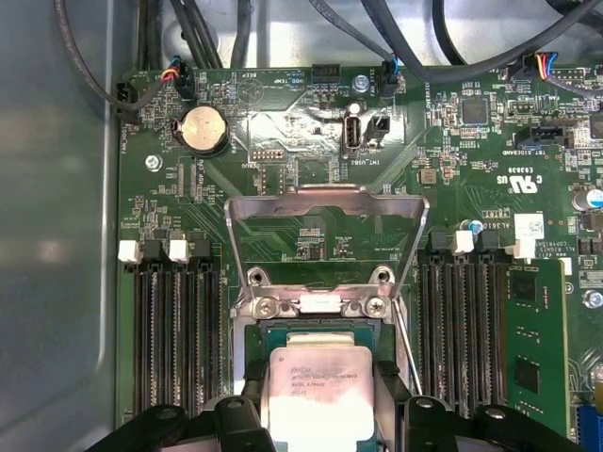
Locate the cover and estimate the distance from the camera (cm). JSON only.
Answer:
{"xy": [269, 206], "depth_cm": 11.2}

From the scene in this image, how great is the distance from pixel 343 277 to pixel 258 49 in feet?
0.40

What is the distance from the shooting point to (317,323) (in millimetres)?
159

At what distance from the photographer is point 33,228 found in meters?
0.12

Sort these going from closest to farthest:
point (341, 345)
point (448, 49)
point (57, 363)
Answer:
point (57, 363), point (341, 345), point (448, 49)

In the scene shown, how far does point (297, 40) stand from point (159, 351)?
0.530ft

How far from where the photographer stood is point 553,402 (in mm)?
132

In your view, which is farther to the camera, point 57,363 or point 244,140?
point 244,140

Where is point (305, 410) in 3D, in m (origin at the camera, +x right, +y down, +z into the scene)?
(0.003, 0.074, 0.152)

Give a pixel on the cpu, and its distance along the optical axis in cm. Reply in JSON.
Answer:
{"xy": [319, 396], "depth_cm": 15.2}

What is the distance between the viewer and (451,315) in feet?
0.53

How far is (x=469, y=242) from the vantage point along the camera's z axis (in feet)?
0.48

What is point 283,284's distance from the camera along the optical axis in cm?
16.4

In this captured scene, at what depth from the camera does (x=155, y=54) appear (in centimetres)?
18.7

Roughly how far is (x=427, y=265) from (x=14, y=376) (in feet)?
0.50

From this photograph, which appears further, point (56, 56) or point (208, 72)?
point (208, 72)

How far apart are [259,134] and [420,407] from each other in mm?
125

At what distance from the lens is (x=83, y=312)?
14.5 centimetres

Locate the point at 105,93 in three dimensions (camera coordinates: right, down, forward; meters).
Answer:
(-0.076, -0.054, 0.147)
